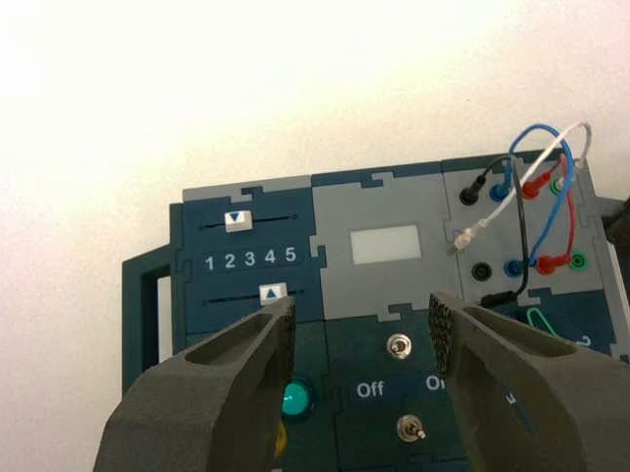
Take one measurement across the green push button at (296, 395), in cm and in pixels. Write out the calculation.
Actual size ≈ 2.2 cm
Edge pixels: (296, 381), (296, 415)
Apparent size = 415 - 381 = 34 px
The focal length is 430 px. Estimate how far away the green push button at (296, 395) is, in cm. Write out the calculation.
Depth = focal length × actual size / apparent size = 430 × 2.2 / 34 = 27.8 cm
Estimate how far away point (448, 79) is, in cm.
44.3
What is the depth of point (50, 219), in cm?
42.6
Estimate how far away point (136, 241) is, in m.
0.416
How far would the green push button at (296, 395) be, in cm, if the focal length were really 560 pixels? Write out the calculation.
Depth = focal length × actual size / apparent size = 560 × 2.2 / 34 = 36.2 cm
